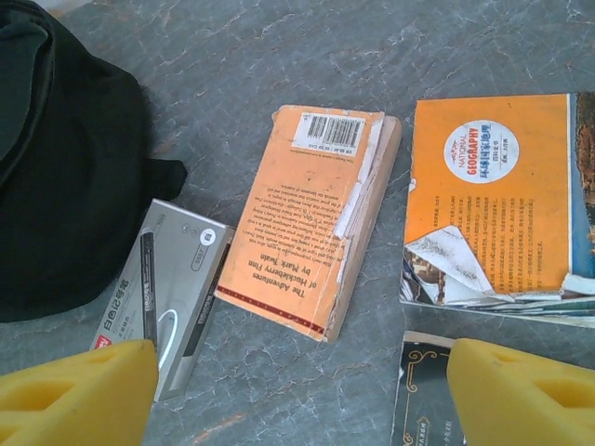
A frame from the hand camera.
From this vantage point, how far off is the surface at (471,248)?
A. 69.8 centimeters
B. 41.7 centimeters
C. 24.8 centimeters
D. 117.1 centimeters
Answer:
C. 24.8 centimeters
From this vantage point, how far off is the surface at (433,274)?
A. 16.4 centimeters
B. 25.2 centimeters
Answer:
B. 25.2 centimeters
From this vantage point, how far off is the surface at (372,289)?
A. 27.8 centimeters
B. 56.0 centimeters
Answer:
A. 27.8 centimeters
From this vantage point, how far off is the surface at (450,37)?
A. 60.5 centimeters
B. 30.3 centimeters
Answer:
B. 30.3 centimeters
From this vantage point, how far off is the surface at (199,43)?
A. 60.7 centimeters
B. 93.1 centimeters
C. 25.8 centimeters
D. 39.6 centimeters
Answer:
D. 39.6 centimeters
From this vantage point, how far off is the surface at (414,338)?
A. 12.7 centimeters
B. 44.1 centimeters
C. 23.7 centimeters
Answer:
C. 23.7 centimeters
Report the depth value at the surface at (172,227).
A. 56.3 centimeters
B. 187.8 centimeters
C. 102.9 centimeters
D. 30.8 centimeters
Answer:
D. 30.8 centimeters
How much is the distance from the surface at (199,43) to the surface at (414,338)?
A. 94.0 centimeters
B. 36.6 centimeters
C. 58.6 centimeters
D. 22.8 centimeters
Answer:
B. 36.6 centimeters
